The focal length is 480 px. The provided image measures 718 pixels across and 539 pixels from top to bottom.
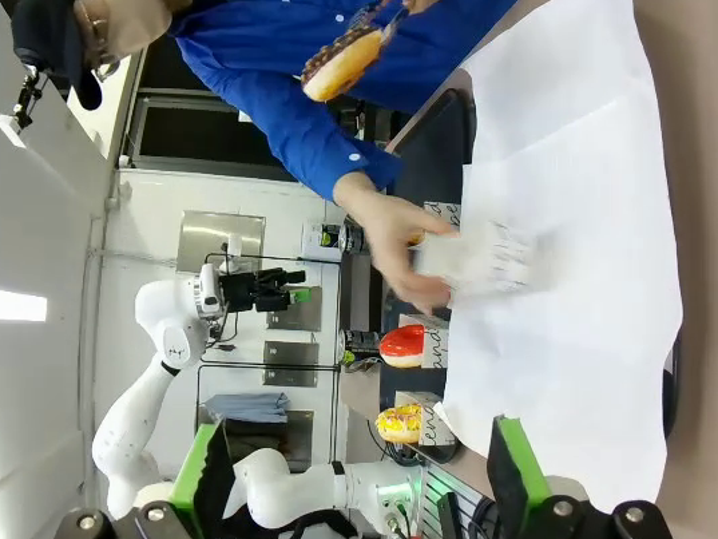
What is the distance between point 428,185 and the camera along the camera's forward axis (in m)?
0.765

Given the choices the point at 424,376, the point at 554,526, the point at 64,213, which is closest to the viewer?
the point at 554,526

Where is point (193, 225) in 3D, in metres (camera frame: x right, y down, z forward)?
(-1.651, -0.450, 4.633)

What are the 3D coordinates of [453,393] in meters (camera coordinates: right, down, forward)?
(0.108, 0.140, 0.527)

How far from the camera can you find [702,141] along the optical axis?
27.4 cm

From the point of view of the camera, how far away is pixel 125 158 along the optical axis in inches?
178.14

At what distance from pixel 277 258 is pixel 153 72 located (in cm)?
239.7

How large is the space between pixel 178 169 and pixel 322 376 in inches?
100.19

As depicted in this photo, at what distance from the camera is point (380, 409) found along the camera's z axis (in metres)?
0.878

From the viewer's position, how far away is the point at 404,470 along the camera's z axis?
1.069m

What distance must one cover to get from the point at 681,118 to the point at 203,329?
86.5 centimetres

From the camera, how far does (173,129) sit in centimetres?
464.6

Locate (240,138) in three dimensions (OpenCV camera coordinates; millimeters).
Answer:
(-1219, -1361, 4778)

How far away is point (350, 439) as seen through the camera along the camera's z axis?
14.867ft

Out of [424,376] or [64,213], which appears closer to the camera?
[424,376]

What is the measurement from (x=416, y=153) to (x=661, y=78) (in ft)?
1.741

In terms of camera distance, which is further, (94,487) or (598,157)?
(94,487)

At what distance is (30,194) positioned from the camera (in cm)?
312.2

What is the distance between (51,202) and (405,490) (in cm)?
378.0

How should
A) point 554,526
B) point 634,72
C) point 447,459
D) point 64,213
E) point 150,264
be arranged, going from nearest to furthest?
point 554,526, point 634,72, point 447,459, point 64,213, point 150,264

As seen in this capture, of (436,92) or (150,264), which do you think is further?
(150,264)

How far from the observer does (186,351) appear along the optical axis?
89.0 cm

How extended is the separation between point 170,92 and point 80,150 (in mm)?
1165
